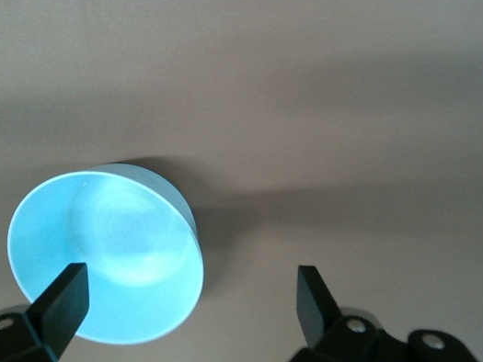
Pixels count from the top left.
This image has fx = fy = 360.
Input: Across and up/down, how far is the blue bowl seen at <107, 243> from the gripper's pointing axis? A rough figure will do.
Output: left 0.07 m / down 0.02 m
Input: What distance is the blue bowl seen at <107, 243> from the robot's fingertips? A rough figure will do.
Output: about 0.11 m
